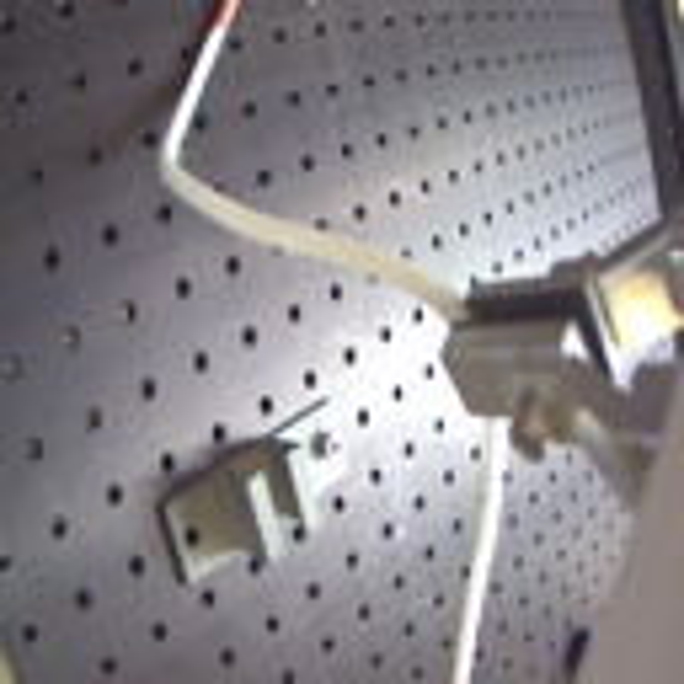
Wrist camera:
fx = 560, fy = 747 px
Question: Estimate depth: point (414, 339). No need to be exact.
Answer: 12 inches.

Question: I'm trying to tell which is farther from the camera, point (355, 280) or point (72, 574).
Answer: Point (355, 280).

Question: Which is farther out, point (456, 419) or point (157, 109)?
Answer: Point (456, 419).

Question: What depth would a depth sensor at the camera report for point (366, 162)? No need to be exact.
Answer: 11 inches.

